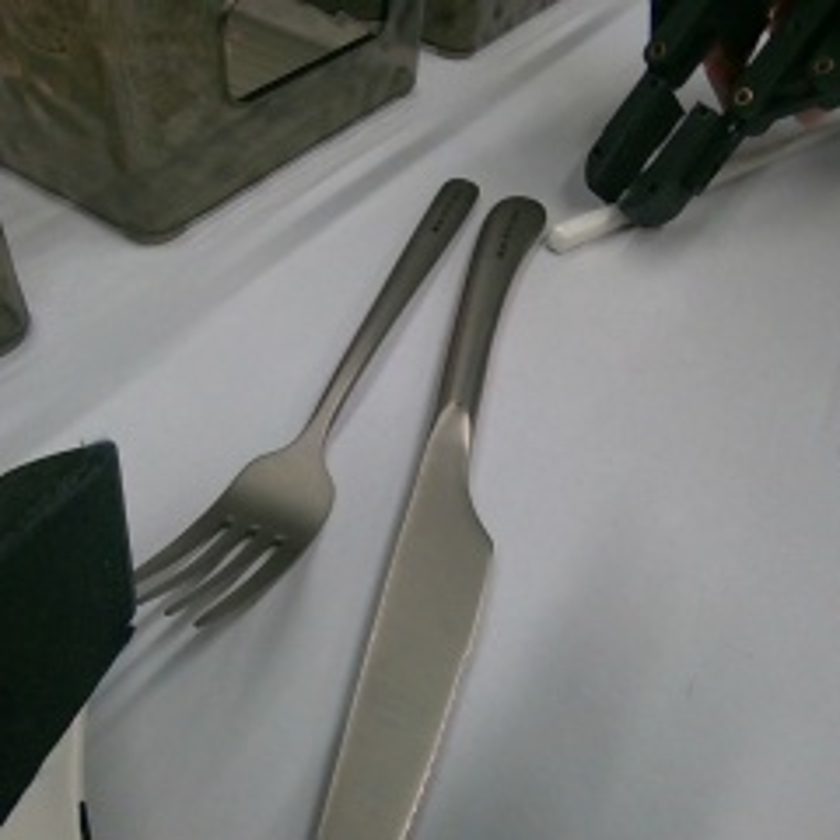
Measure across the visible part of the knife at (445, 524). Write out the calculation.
Physical size ≈ 1.9 cm
Edge pixels: (406, 514), (487, 536)
Size in pixels = √((487 - 406)² + (536 - 514)²) = 84 px
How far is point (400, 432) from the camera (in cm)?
19.1
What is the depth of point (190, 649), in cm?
14.8
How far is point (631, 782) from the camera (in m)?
0.142
